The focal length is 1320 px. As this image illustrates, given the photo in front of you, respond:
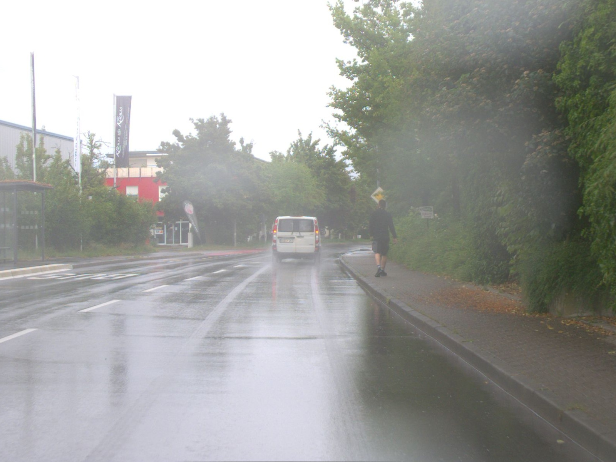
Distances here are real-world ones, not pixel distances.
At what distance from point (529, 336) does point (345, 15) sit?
30399 mm

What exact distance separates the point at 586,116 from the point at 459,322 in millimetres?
3629

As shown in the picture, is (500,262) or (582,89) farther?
(500,262)

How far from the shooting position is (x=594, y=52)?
14.1 metres

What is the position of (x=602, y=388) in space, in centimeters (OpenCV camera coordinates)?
(234, 124, 1054)

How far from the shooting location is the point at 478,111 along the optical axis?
16.1m

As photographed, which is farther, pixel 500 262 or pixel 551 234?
pixel 500 262

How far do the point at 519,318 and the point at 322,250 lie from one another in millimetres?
32614

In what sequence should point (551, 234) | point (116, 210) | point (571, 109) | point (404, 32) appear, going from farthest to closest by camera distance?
point (116, 210)
point (404, 32)
point (551, 234)
point (571, 109)

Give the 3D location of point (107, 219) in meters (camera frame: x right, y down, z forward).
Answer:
(-8.60, -0.49, 56.64)

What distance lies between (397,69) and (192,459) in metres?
34.1

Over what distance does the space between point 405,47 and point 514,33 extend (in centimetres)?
2178

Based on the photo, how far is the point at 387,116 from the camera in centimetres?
4294

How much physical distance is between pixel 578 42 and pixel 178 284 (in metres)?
14.1

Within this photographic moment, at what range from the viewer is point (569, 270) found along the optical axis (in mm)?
16962

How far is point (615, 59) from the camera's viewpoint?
13.5 meters

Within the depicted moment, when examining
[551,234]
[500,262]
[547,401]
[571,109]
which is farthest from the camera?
[500,262]

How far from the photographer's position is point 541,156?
1695 cm

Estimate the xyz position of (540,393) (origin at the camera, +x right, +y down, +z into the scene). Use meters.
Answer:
(1.88, 1.30, 10.70)

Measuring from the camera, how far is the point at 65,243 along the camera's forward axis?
48904 millimetres

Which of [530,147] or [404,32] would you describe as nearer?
[530,147]

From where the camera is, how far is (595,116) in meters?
14.5

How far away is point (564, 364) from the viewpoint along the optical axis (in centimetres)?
1202
